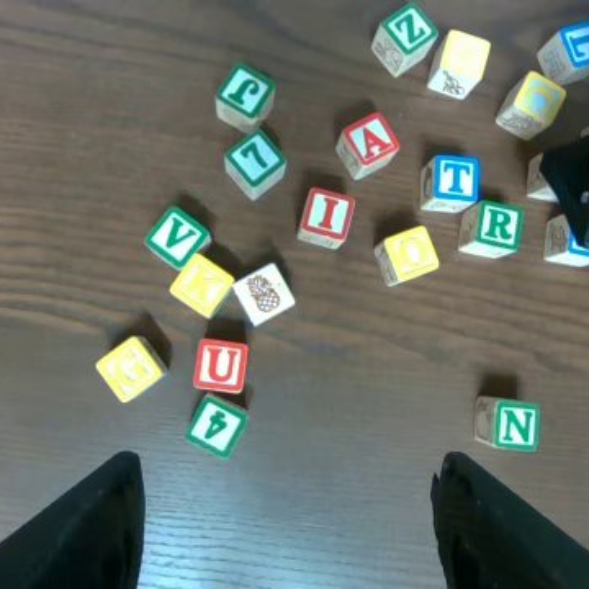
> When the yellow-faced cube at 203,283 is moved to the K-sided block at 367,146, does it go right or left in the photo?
right
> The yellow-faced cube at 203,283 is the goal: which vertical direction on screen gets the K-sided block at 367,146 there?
down
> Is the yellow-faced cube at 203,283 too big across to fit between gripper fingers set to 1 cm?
yes
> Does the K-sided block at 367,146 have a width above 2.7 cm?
yes
